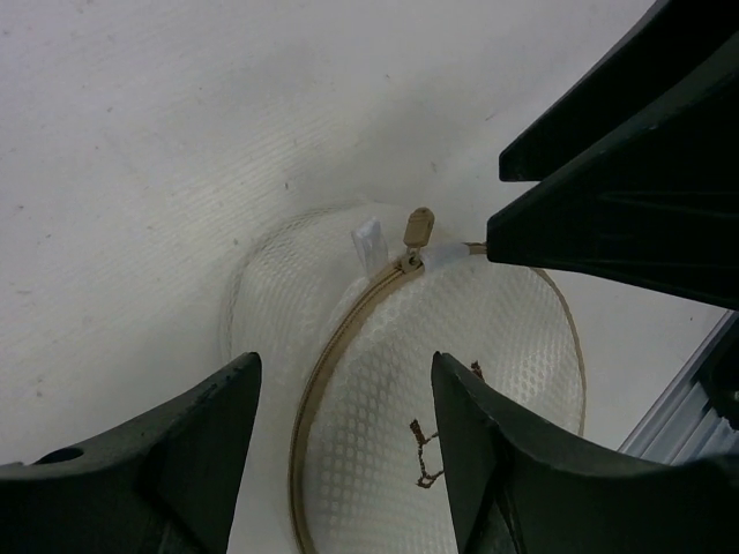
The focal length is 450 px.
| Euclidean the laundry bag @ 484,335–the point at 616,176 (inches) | 3.7 |
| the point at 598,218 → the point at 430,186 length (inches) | 7.4 |
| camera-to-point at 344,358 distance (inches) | 6.1 |
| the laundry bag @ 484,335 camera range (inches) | 7.5 |
